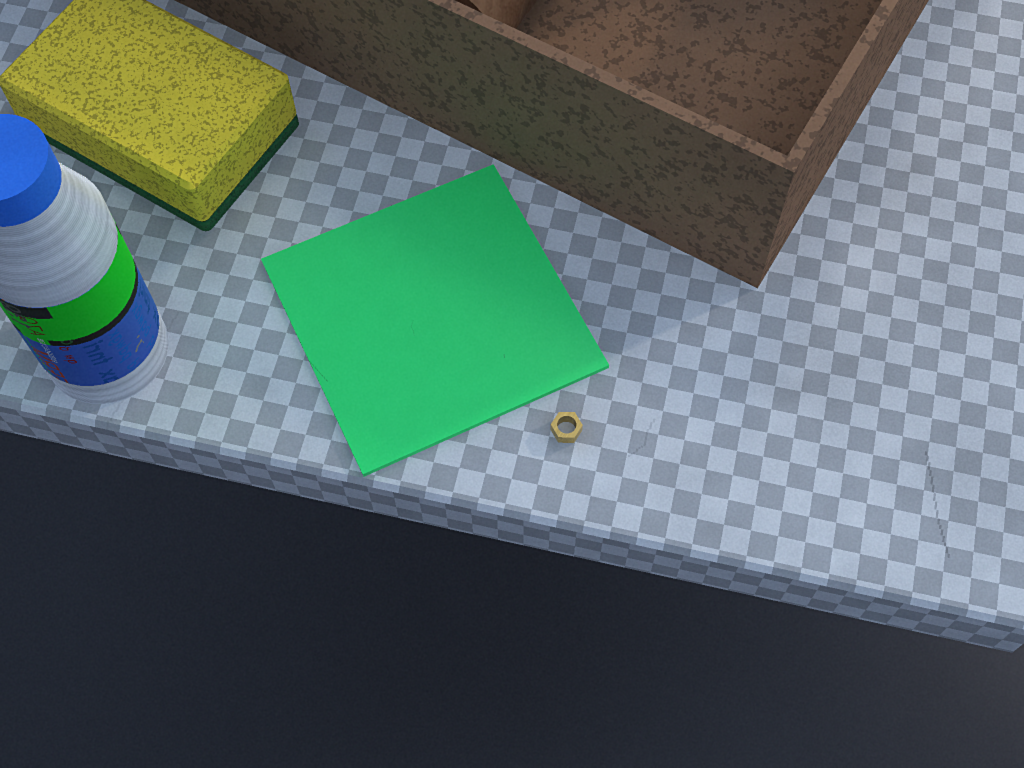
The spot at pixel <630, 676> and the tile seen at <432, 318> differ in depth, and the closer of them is the tile seen at <432, 318>.
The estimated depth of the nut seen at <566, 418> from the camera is 48.6 centimetres.
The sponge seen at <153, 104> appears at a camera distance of 51.0 centimetres.
